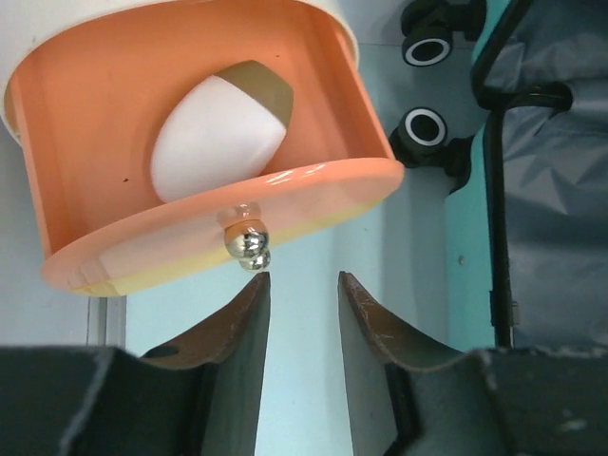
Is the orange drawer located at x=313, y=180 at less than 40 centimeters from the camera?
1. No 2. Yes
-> 2.
